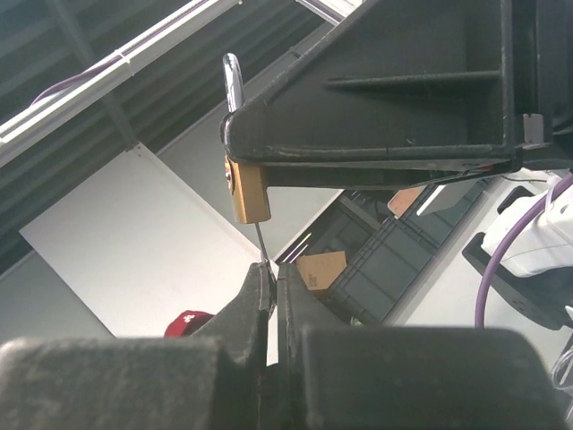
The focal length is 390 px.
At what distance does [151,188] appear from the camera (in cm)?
243.7

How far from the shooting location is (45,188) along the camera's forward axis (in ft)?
7.399

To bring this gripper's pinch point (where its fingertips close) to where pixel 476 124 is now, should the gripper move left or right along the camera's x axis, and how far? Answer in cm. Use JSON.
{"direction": "right", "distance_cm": 6.1}

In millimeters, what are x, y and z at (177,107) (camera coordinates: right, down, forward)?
(-752, -743, 2667)

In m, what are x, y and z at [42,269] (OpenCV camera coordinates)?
(-1.469, 0.325, 2.295)

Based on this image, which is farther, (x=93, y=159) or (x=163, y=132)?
(x=163, y=132)

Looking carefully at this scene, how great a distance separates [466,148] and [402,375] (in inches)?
3.74

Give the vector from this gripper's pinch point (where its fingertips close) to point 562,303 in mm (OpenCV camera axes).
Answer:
(269, 64, 222)

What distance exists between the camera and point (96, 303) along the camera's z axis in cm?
213.7

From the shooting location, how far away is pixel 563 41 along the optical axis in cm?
11.8

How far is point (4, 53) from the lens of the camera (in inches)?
65.51

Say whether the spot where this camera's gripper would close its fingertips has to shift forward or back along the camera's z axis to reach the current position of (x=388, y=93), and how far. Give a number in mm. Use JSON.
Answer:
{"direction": "back", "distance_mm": 31}

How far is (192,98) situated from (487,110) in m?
2.838

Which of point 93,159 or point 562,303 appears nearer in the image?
point 562,303

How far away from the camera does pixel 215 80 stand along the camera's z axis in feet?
9.199

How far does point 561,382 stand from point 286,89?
2.525ft

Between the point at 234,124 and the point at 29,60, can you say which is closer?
the point at 234,124

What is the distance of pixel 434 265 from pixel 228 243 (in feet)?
3.993

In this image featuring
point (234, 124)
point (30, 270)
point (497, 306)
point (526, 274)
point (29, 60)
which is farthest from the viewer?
point (30, 270)

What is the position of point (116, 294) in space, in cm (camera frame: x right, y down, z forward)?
(-95.7, 44.6, 216.0)

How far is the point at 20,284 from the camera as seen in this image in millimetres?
2254

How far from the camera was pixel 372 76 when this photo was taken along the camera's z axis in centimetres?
11.8

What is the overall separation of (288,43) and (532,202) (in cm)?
317.1

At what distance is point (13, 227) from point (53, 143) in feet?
1.952

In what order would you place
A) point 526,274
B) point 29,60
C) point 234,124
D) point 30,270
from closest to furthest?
point 234,124
point 526,274
point 29,60
point 30,270

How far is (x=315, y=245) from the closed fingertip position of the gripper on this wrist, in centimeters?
250.7

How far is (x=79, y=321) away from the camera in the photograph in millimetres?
2171
